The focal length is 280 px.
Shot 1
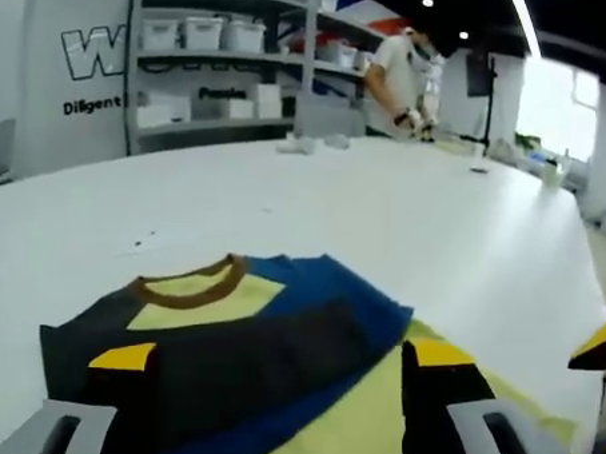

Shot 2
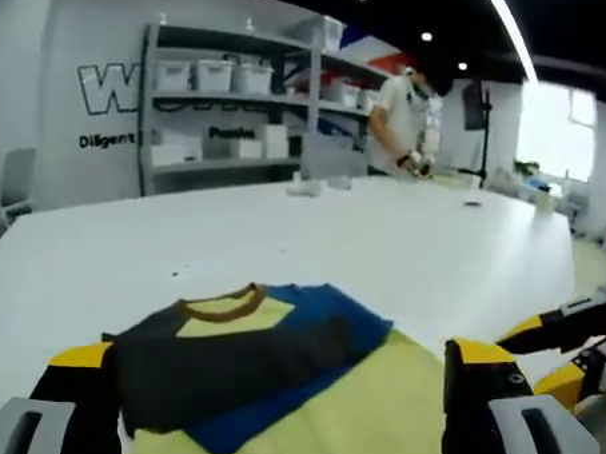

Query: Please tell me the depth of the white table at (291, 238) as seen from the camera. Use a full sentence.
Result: Looking through the camera, the white table at (291, 238) is about 0.66 m away.
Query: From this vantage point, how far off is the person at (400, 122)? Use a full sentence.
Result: The estimated depth of the person at (400, 122) from the camera is 1.62 m.
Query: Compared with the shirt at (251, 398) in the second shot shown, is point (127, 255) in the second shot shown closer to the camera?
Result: No.
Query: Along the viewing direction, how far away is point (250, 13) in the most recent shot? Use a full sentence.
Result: The camera sees point (250, 13) in the most recent shot at a depth of 2.37 m.
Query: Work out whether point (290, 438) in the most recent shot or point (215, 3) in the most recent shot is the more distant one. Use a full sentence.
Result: Seen from the camera, of point (290, 438) in the most recent shot and point (215, 3) in the most recent shot the further one is point (215, 3) in the most recent shot.
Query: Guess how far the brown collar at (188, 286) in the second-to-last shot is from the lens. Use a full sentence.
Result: Seen from the camera, the brown collar at (188, 286) in the second-to-last shot lies at a depth of 0.28 m.
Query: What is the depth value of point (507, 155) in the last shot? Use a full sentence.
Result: The estimated depth of point (507, 155) in the last shot from the camera is 4.18 m.
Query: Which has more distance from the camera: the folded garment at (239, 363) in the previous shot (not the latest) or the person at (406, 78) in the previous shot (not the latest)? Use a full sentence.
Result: Of the person at (406, 78) in the previous shot (not the latest) and the folded garment at (239, 363) in the previous shot (not the latest), the camera is farther from the person.
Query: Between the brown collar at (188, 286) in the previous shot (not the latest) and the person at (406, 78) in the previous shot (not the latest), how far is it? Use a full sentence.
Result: Going straight from the person at (406, 78) in the previous shot (not the latest) to the brown collar at (188, 286) in the previous shot (not the latest) covers 1.65 m.
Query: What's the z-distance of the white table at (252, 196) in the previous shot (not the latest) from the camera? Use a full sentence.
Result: The distance between the camera and the white table at (252, 196) in the previous shot (not the latest) comes out to 0.55 m.
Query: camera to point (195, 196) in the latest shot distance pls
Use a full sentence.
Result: The camera is separated from point (195, 196) in the latest shot by 0.95 m.
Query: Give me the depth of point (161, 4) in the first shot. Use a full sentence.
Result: From where the picture was taken, point (161, 4) in the first shot is about 1.60 m away.
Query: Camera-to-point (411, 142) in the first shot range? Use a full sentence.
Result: Point (411, 142) in the first shot lies at roughly 1.52 m from the camera.
